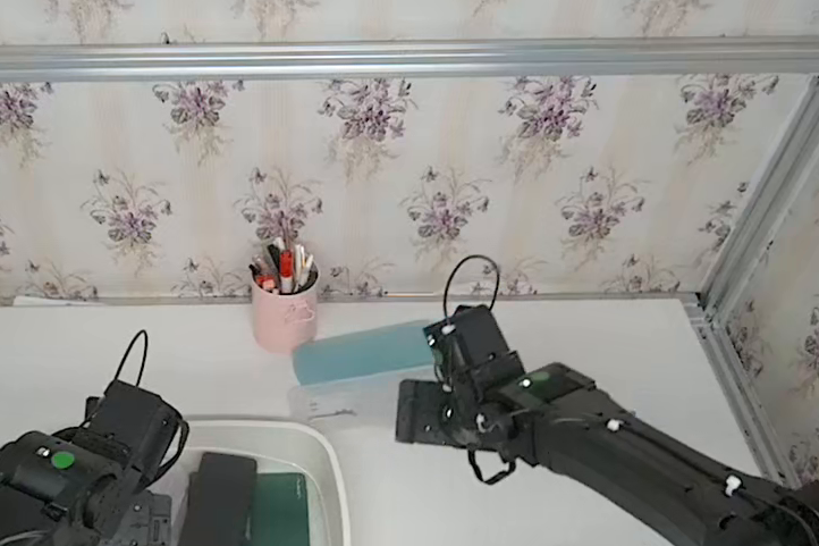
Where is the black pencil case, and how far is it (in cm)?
(210, 538), 92.8 cm
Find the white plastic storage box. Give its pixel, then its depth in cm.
(261, 522), 97.4 cm
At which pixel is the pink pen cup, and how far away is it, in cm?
(281, 321), 111.6 cm
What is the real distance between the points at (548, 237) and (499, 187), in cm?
11.8
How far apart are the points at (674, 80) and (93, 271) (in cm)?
81.7
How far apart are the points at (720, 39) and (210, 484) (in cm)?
80.6
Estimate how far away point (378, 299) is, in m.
1.272
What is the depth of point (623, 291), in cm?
127.9
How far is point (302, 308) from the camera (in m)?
1.096
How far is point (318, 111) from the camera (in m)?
1.050
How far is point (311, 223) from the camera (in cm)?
117.2
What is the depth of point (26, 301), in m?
1.247
